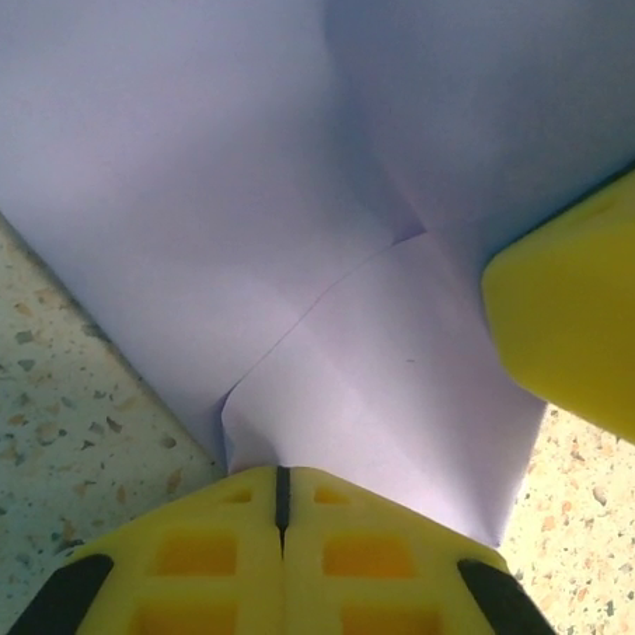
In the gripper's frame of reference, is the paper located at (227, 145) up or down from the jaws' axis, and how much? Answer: up 0.055 metres
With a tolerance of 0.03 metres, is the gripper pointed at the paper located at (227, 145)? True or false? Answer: false
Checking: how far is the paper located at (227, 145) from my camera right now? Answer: about 0.085 metres
